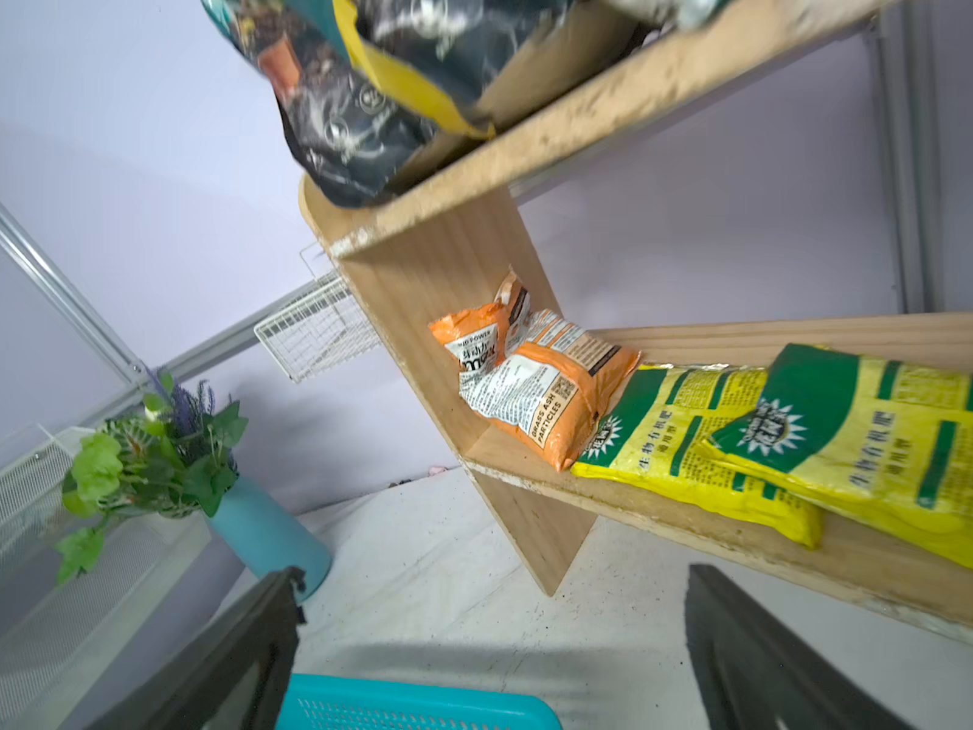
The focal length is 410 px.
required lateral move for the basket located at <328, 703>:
Left
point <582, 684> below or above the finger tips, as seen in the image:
Below
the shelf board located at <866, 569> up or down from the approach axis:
Down
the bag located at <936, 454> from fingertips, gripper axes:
Right 0.19 m; down 0.02 m; forward 0.08 m
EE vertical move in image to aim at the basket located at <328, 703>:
Down
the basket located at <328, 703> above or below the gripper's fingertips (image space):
Below
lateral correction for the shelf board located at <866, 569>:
Right
